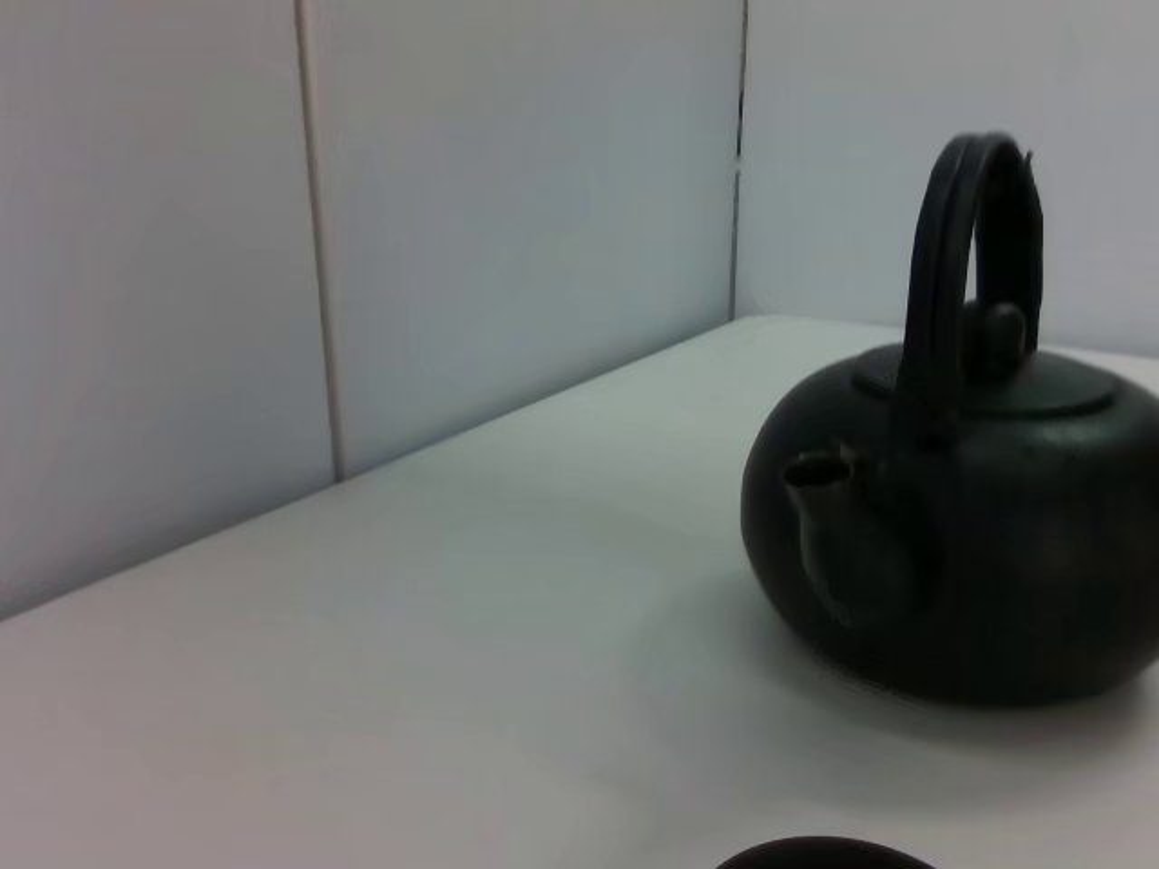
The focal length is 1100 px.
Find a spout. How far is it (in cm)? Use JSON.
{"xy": [859, 565], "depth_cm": 27.8}
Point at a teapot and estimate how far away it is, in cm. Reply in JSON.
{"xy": [951, 496], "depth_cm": 28.4}
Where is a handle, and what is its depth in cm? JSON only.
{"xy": [980, 189], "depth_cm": 29.7}
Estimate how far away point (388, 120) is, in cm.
48.3
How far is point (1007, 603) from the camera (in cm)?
28.4
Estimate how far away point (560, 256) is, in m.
0.61
